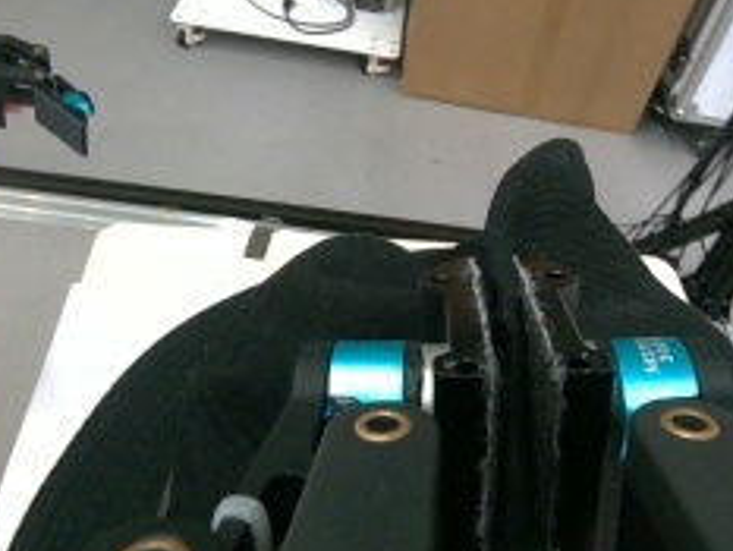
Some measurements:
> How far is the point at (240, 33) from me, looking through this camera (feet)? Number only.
6.8
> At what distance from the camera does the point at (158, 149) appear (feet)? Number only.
5.8
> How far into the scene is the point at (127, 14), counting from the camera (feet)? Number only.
7.2
